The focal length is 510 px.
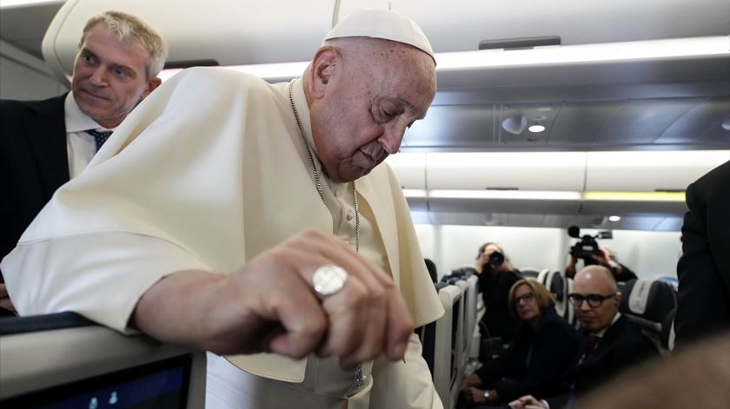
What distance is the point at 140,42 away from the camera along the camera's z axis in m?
2.11

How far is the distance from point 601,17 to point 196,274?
267cm

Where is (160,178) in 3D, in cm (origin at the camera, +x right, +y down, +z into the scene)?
(-32, -4, 81)

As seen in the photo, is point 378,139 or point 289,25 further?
point 289,25

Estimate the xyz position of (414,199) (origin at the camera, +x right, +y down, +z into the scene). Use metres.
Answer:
(0.90, -0.09, 9.21)

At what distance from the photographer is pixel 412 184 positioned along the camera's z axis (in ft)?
27.8

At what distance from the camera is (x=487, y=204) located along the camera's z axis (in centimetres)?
899

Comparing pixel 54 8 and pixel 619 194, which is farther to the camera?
pixel 619 194

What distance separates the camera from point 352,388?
129 centimetres

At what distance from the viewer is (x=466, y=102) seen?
3.71 meters

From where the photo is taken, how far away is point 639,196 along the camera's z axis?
8031 millimetres

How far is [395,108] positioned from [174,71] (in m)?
2.65

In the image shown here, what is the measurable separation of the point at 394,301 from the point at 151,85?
211 cm

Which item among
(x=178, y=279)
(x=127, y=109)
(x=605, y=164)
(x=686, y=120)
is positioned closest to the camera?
(x=178, y=279)

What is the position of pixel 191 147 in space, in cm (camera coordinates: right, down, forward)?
(-31, -10, 91)

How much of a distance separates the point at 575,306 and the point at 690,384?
4.27 metres

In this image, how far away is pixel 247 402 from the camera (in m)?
1.08

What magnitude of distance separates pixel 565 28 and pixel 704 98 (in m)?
1.74

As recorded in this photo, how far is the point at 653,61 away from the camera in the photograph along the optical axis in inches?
108

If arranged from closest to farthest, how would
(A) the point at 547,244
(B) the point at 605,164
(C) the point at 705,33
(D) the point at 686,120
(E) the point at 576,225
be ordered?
1. (C) the point at 705,33
2. (D) the point at 686,120
3. (B) the point at 605,164
4. (E) the point at 576,225
5. (A) the point at 547,244

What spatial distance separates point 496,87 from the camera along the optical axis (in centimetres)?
321

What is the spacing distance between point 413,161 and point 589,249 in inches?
117
